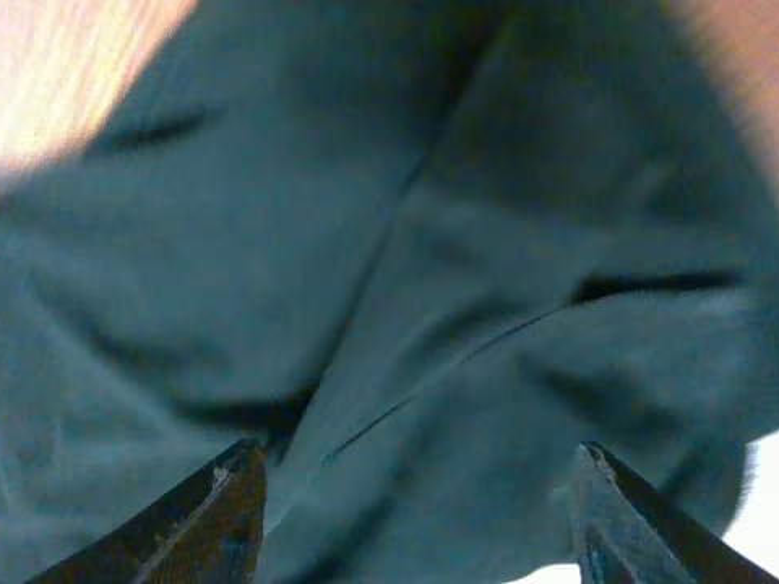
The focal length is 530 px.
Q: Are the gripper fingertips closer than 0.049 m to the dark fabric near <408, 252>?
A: nope
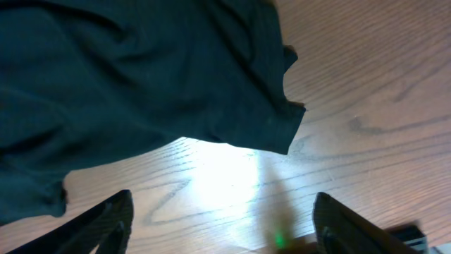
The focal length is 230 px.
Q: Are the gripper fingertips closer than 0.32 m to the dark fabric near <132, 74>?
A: yep
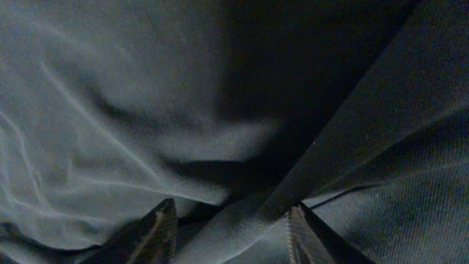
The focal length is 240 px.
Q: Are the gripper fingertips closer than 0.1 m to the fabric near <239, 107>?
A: yep
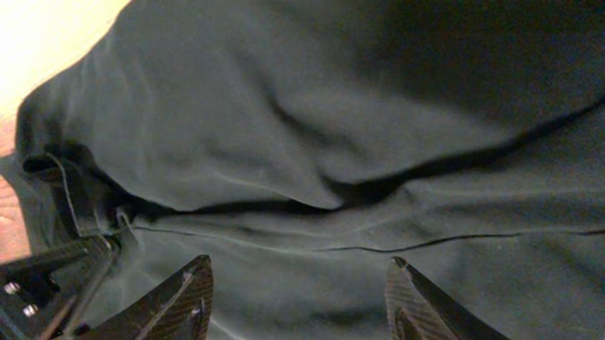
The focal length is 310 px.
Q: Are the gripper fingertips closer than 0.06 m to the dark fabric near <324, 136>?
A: nope
